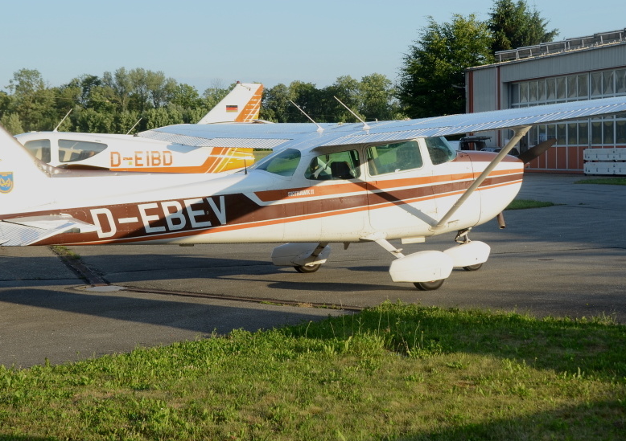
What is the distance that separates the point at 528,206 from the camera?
73.6 ft

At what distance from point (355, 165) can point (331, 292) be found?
181cm

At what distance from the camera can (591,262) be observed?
1208cm

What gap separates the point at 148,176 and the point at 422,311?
13.9 feet

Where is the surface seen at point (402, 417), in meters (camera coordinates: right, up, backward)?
(0.60, -1.31, -5.13)

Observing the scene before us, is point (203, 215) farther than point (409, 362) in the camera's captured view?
Yes

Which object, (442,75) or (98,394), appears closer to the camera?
(98,394)

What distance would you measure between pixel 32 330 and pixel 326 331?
128 inches

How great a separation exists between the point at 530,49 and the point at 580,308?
145 feet

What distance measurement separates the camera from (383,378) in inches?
236

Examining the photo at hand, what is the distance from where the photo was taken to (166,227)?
10.1m

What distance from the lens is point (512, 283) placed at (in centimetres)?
1054

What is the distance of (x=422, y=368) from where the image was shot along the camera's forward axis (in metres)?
6.28

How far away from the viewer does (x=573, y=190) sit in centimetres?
2922

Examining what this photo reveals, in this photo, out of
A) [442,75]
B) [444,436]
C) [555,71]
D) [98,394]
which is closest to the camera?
[444,436]

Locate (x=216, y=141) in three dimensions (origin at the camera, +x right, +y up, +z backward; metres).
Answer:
(-1.78, 1.45, -14.10)

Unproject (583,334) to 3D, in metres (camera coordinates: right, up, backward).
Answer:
(2.49, -1.05, -7.07)

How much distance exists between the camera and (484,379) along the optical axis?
5874mm

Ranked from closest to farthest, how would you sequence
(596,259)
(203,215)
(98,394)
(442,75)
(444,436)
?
1. (444,436)
2. (98,394)
3. (203,215)
4. (596,259)
5. (442,75)

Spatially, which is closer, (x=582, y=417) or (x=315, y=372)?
(x=582, y=417)

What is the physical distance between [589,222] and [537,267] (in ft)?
23.2

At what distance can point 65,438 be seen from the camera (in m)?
4.93

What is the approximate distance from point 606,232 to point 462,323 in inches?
374
